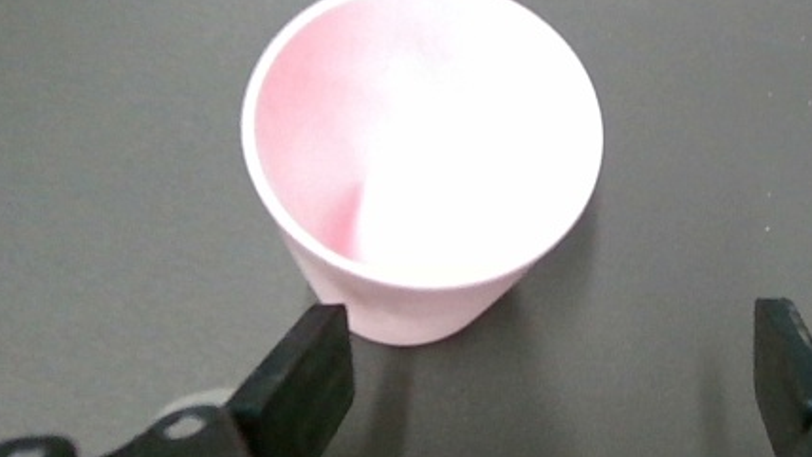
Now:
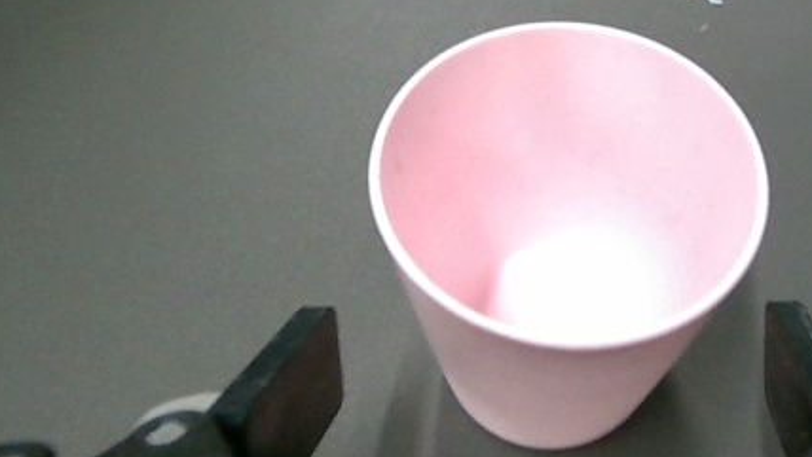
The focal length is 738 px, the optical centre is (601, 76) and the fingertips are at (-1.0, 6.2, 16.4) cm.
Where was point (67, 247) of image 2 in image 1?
out of view
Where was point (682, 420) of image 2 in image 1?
[522, 321]
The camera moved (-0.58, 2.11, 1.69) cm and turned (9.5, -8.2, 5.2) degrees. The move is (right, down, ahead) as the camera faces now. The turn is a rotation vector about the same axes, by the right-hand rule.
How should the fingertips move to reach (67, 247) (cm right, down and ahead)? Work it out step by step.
Same point in image 1: out of view, so can't triangulate
Estimated depth ≈ 20.2 cm
Right of the camera ≈ -14.8 cm
Down from the camera ≈ 4.7 cm
Offset = (right, down, depth) − fingertips = (-14.8, 4.7, 20.2) − (-1.0, 6.2, 16.4) = (-13.8, -1.5, 3.8) cm
Between the fingers? no
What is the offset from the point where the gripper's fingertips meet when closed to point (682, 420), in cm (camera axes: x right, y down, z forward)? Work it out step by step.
Same point in image 1: (522, 321)
Lens distortion: small
Corrected for the turn = (522, 321) rotated by (-9.5, 8.2, -5.2) degrees = (656, 467)
Parallax in y = 467 − 420 = 47 px
Pixels from centre = 467 − 76 = 391 px
Depth = (focal length × move down − pixels from centre × move ahead) ÷ parallax = (738 × 2.11 − 391 × 1.69) ÷ 47 = (1557.18 − 660.79) ÷ 47 = 896.39 ÷ 47 = 19.1 cm
Right of the camera = (x − centre x) × depth ÷ focal length = (682 − 601) × 19.1 ÷ 738 = 2.1 cm
Down from the camera = (y − centre y) × depth ÷ focal length = (420 − 76) × 19.1 ÷ 738 = 8.9 cm
Offset = (right, down, depth) − fingertips = (2.1, 8.9, 19.1) − (-1.0, 6.2, 16.4) = (3.1, 2.7, 2.7) cm
Between the fingers? no
